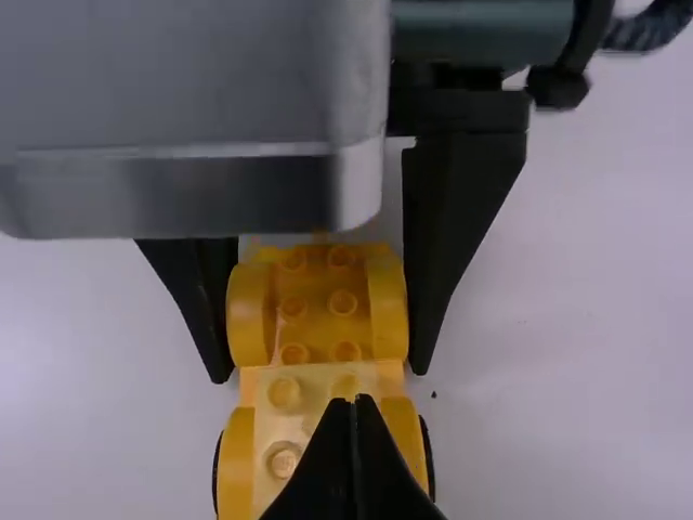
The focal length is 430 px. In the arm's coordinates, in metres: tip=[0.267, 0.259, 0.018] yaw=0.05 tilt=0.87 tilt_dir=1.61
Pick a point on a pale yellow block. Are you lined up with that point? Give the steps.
Pale yellow block: pixel (315, 402)
Going straight down, the gripper lands at: (350, 432)
Error right in the image ≈ -0.011 m
Error up in the image ≈ 0.008 m
Image right, in the arm's axes = (cos(yaw), sin(yaw)) = (cos(0.05), sin(0.05)) = (0.999, 0.050)
Image up, in the arm's axes = (-sin(yaw), cos(yaw)) = (-0.050, 0.999)
Move = error right × image right + error up × image up = -0.011 × (0.999, 0.050) + 0.008 × (-0.050, 0.999) = (-0.011, 0.007) m
New position = tip + move = (0.267, 0.259) + (-0.011, 0.007) = (0.256, 0.266) m
Length of the move = √((-0.011)² + 0.007²) = 0.013 m
Lined up (within 0.02 m)? 0.013 < 0.02, so yes
